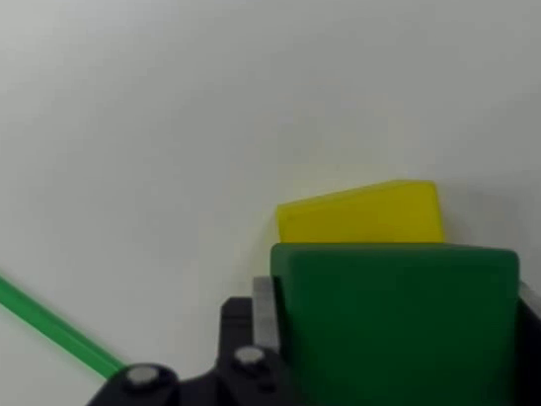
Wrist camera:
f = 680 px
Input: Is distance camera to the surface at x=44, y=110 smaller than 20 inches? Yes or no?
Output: Yes
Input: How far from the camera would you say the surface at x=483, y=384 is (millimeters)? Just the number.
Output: 148
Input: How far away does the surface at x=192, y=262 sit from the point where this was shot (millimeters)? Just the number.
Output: 258
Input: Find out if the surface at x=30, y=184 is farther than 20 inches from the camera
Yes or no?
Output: No
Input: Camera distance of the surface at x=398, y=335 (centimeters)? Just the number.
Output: 14.9
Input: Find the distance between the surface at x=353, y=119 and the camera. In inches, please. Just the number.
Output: 10.1
